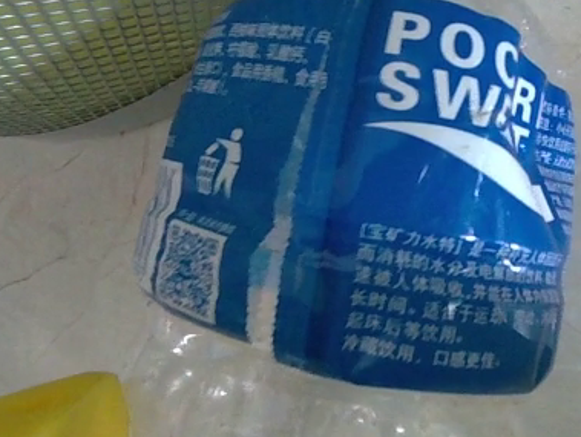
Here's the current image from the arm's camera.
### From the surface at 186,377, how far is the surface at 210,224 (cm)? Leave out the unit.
9

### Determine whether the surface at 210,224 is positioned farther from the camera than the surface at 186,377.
No.

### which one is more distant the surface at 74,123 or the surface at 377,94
surface at 74,123

